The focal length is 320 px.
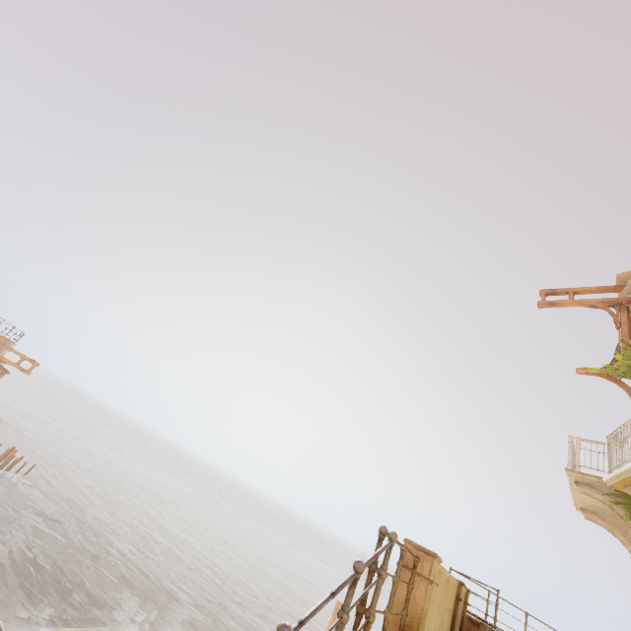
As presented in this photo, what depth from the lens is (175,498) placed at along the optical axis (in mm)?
64625

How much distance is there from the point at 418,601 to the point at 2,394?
9832 cm

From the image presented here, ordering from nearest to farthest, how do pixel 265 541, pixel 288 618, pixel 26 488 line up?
1. pixel 26 488
2. pixel 288 618
3. pixel 265 541

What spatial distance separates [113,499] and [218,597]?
20.6 metres

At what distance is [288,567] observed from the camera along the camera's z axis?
5934cm

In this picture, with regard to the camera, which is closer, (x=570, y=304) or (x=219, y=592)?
(x=570, y=304)

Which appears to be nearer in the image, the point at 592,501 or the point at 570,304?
the point at 592,501

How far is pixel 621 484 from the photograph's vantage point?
7.24m

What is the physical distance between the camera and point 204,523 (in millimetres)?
56531

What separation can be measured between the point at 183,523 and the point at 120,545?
23659 millimetres

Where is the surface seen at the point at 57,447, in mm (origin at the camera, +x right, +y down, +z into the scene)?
(-41600, 21237, 50906)

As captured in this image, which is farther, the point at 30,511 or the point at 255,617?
the point at 255,617

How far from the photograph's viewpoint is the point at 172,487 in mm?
75688

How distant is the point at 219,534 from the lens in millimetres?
53781

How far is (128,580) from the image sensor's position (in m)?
22.7

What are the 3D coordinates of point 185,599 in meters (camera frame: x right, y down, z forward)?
(-10.09, 22.14, 24.56)

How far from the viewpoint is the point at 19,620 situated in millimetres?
14078

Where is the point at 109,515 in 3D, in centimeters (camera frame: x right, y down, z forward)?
(-2191, 2128, 3362)

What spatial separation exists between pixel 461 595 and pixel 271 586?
4387 cm

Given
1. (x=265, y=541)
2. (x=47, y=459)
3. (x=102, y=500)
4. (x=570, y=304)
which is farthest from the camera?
(x=265, y=541)

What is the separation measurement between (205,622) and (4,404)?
6461 centimetres

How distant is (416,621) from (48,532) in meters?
30.0

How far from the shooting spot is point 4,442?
3803cm
